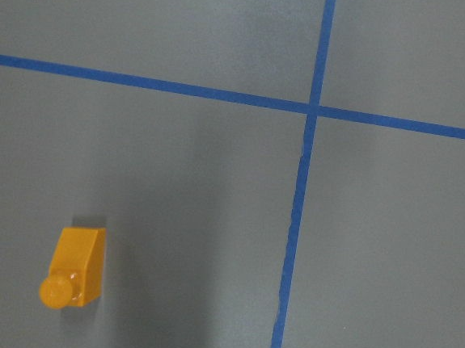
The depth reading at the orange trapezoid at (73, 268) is 12.2 in.
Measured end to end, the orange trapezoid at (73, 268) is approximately 2.6 in.
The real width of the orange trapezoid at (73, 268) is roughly 1.8 in.
